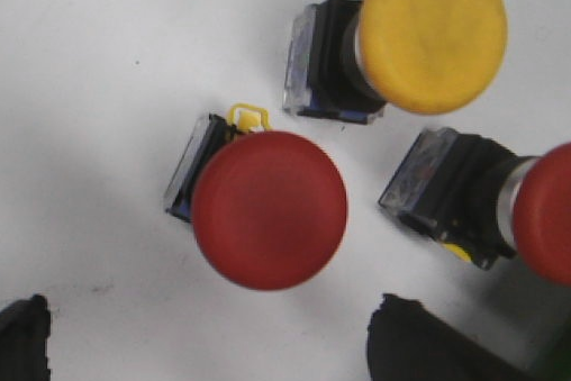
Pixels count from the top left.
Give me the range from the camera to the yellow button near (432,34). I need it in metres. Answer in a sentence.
The estimated depth of the yellow button near (432,34) from the camera is 0.134 metres.

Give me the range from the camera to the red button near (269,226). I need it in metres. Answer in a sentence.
The estimated depth of the red button near (269,226) from the camera is 0.131 metres.

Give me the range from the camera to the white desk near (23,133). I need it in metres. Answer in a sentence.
The estimated depth of the white desk near (23,133) from the camera is 0.190 metres.

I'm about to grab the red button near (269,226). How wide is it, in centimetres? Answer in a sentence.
A grasp on the red button near (269,226) requires a jaw opening of about 3.8 centimetres.

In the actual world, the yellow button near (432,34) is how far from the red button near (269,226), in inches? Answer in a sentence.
The distance from the yellow button near (432,34) to the red button near (269,226) is 2.4 inches.

